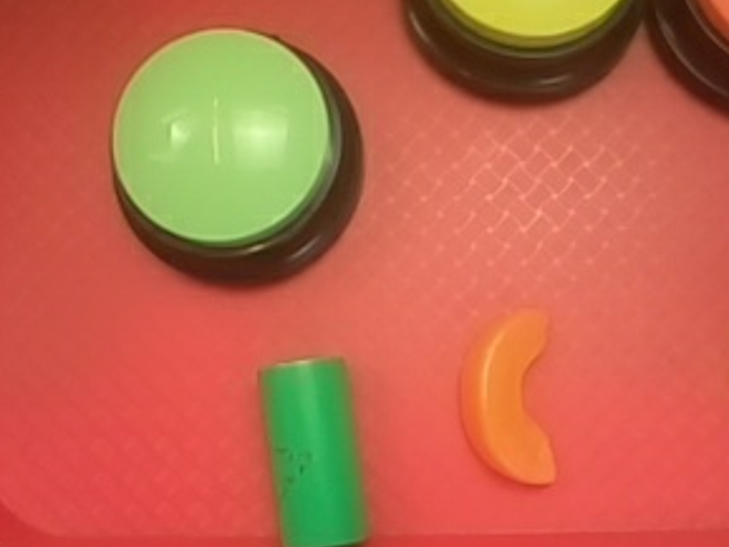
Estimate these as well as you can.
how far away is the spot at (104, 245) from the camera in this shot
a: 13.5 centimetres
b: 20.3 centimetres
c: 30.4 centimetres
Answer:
c
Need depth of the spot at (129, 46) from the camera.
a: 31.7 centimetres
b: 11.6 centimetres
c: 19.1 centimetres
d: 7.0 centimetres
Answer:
a
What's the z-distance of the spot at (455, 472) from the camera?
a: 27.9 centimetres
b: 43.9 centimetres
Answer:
a
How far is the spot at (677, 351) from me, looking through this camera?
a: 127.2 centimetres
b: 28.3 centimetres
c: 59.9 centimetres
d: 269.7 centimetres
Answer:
b
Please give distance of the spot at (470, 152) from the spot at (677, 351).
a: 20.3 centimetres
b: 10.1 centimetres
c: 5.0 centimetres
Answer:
b
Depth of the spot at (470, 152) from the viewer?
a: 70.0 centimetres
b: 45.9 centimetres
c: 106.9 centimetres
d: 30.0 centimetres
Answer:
d
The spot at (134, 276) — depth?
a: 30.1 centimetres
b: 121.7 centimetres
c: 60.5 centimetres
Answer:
a
